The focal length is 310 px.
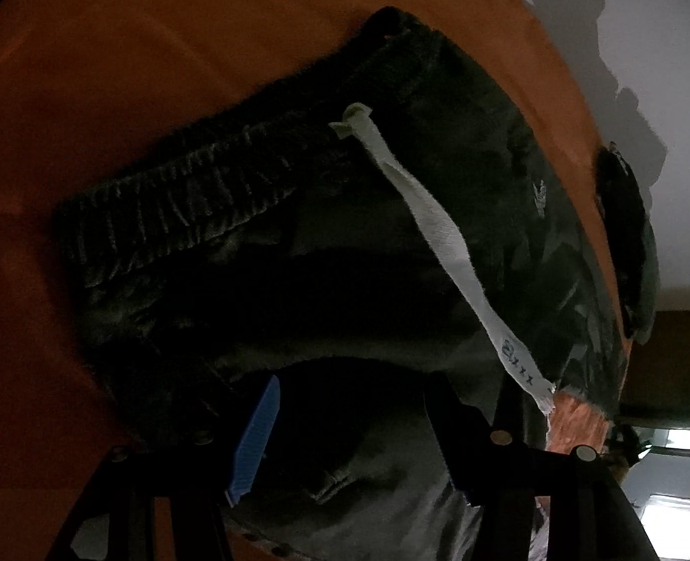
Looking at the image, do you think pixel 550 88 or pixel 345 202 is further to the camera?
pixel 550 88

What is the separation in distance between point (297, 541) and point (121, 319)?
17.1 centimetres

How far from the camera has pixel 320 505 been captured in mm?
156

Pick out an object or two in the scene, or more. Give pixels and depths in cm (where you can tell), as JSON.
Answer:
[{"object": "white drawstring", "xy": [444, 237], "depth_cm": 18.2}, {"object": "orange blanket", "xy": [105, 83]}]

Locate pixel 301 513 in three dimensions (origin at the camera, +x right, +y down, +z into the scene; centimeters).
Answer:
(-2.8, 14.3, 14.9)

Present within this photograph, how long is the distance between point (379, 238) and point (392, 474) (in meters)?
0.16

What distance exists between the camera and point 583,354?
398mm

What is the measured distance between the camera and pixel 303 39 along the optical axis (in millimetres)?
176

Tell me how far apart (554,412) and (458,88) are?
45.4cm

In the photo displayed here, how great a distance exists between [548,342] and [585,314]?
0.18m

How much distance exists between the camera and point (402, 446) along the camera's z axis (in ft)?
0.62

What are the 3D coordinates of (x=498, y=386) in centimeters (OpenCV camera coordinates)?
(14.7, 10.0, 25.4)

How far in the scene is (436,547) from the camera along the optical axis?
8.70 inches

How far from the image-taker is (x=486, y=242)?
23.6cm

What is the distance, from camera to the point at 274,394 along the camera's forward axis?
10.7cm

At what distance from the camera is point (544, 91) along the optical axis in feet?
1.28

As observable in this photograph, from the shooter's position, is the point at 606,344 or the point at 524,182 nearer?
the point at 524,182
